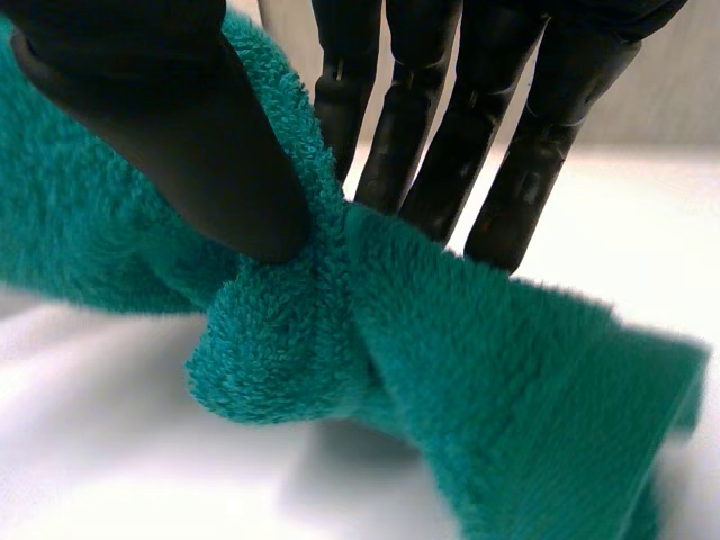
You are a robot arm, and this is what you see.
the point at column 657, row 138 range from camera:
21.3 in.
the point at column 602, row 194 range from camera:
17.7 in.
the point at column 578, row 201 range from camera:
17.4 in.
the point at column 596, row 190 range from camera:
18.2 in.
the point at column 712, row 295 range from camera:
11.4 in.
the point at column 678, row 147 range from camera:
20.9 in.
